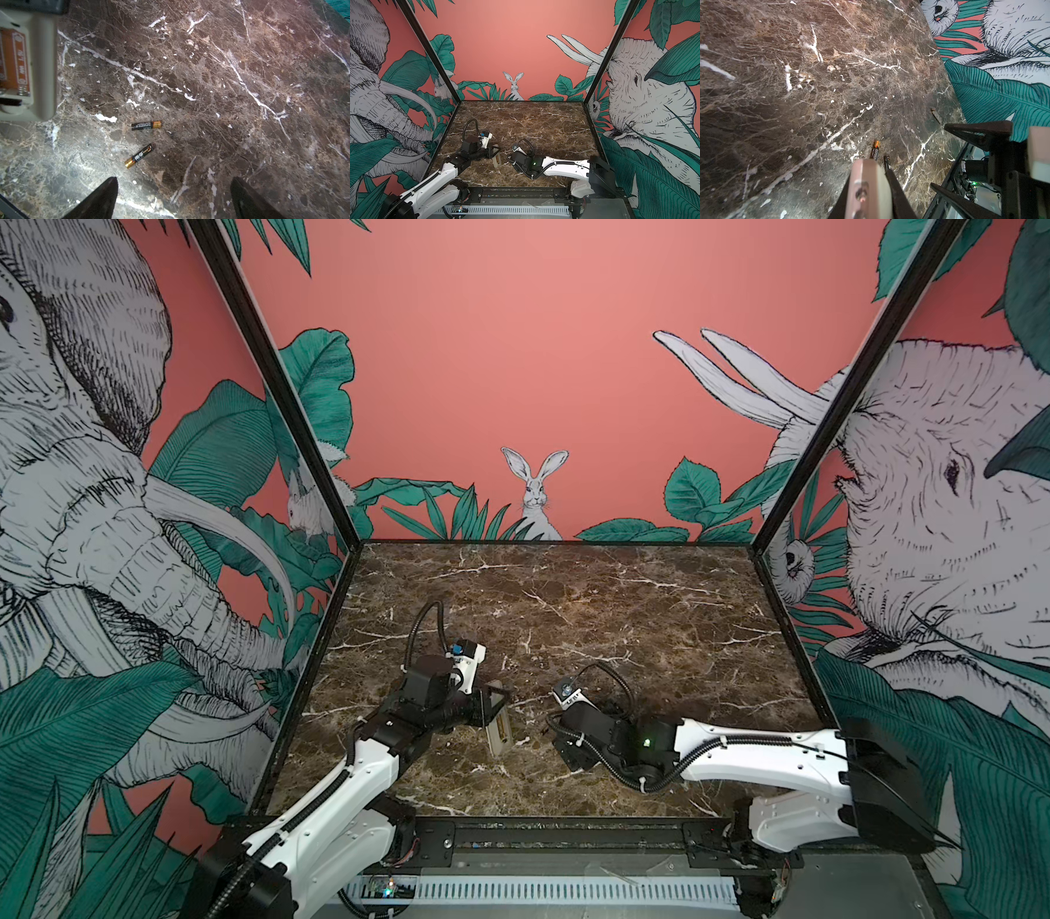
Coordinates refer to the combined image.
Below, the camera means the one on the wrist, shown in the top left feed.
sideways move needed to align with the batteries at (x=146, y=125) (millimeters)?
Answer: Probably 38 millimeters to the left.
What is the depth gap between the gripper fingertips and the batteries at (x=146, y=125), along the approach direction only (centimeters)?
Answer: Around 9.3 centimeters forward.
